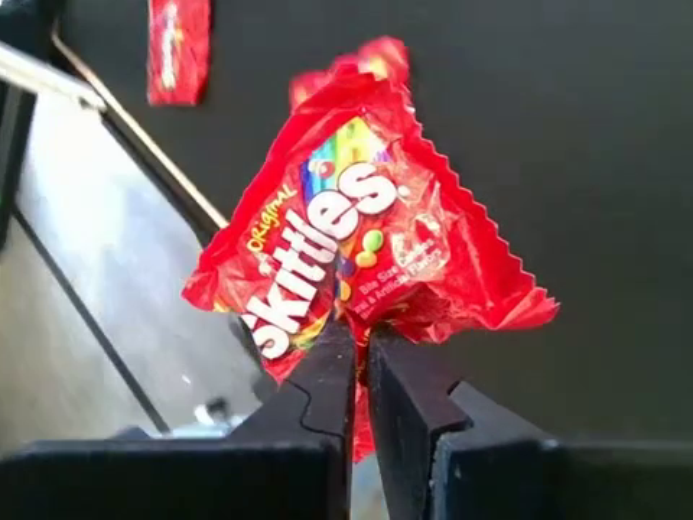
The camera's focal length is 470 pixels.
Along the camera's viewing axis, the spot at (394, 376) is 0.08m out.
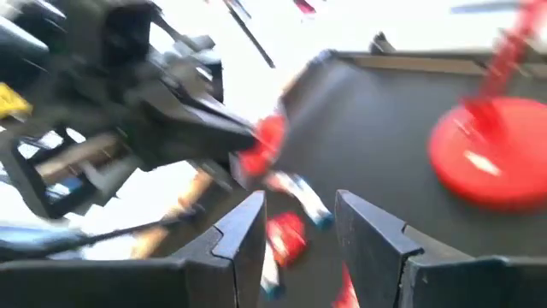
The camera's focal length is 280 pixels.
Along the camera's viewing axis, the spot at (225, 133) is 0.18m out.
